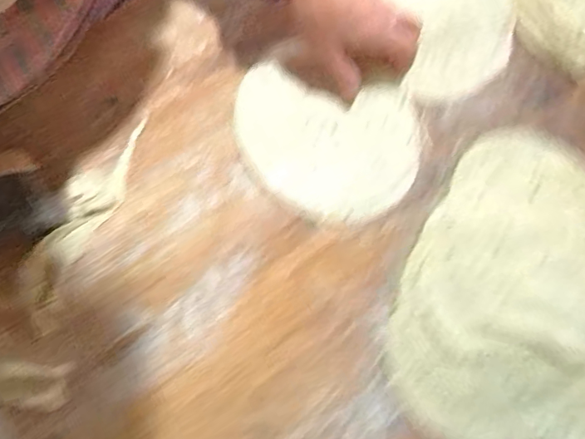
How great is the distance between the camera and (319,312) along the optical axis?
438 mm

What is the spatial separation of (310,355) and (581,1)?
424 millimetres

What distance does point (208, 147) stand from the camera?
1.382ft

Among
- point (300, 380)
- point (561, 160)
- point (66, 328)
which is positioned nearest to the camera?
point (66, 328)

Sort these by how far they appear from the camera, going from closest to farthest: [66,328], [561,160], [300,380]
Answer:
[66,328] < [300,380] < [561,160]

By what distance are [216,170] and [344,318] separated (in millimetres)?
170

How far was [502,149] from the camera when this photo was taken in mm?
477

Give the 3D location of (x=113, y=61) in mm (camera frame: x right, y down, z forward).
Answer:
(-169, -148, 407)

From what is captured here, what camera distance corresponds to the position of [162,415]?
0.410 m

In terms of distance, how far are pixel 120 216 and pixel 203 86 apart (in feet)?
0.468

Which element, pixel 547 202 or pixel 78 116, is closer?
pixel 78 116

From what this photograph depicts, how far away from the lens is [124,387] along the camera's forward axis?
1.323 feet

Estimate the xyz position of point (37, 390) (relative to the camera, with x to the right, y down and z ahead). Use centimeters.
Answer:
(-20.9, 14.0, 37.5)

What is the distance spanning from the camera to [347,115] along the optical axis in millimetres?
447

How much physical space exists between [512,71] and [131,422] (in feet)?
1.566

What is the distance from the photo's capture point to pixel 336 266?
0.440 meters

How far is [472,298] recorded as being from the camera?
0.440 metres

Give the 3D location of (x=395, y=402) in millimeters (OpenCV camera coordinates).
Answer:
(79, 149, 442)

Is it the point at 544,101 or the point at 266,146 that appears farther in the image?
the point at 544,101

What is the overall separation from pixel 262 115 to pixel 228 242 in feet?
0.395

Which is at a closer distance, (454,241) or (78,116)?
(78,116)

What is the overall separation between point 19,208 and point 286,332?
0.253 metres

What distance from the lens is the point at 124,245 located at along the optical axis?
0.401 meters
